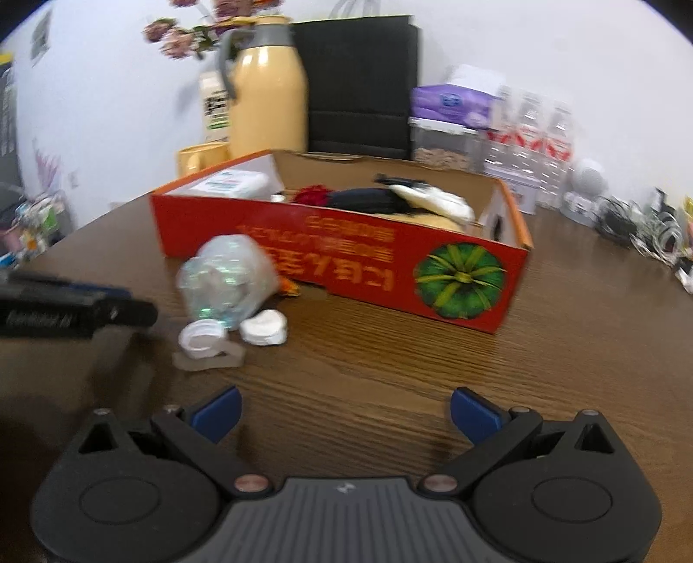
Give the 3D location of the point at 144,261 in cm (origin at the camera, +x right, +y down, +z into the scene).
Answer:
(-21.6, -5.4, 29.0)

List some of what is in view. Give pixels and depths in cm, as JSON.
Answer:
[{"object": "bag", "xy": [228, 277], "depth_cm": 18.3}]

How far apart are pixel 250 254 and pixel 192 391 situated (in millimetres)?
92

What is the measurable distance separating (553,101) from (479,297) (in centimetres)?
55.2

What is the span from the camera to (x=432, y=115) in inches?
17.55

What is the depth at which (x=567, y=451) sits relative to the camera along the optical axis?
0.061 metres

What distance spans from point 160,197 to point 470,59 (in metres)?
0.600

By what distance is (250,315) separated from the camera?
0.205m

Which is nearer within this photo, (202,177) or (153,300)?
(153,300)

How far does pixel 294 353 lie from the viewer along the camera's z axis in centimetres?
19.7

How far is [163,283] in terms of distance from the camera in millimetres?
256

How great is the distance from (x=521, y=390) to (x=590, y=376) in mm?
70

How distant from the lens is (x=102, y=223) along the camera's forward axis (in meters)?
0.401

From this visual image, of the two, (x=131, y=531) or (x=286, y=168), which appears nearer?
(x=131, y=531)

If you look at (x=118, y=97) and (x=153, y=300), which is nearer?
(x=153, y=300)

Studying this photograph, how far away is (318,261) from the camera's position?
0.758 feet

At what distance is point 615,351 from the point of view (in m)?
0.203

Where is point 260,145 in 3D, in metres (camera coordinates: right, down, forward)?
(-0.141, -0.270, 0.458)
